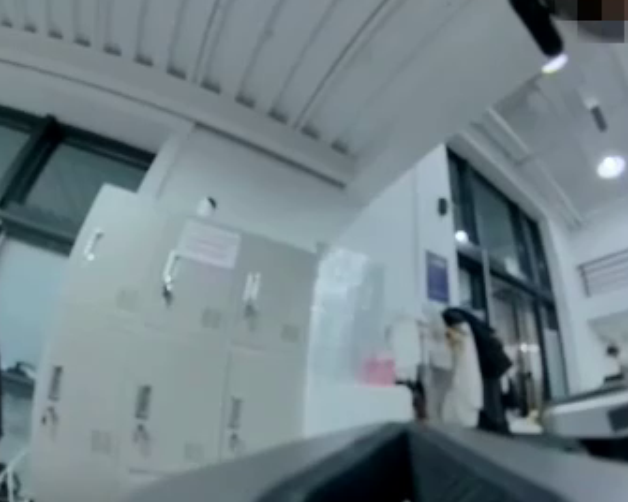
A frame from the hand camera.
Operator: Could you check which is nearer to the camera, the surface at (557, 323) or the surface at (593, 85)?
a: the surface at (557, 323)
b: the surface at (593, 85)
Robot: b
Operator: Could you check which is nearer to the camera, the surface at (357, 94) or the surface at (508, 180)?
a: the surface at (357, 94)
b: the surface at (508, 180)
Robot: a
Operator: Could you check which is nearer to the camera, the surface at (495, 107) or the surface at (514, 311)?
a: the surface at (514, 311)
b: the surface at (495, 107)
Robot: a
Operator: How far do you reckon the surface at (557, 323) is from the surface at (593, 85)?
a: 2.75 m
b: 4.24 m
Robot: b
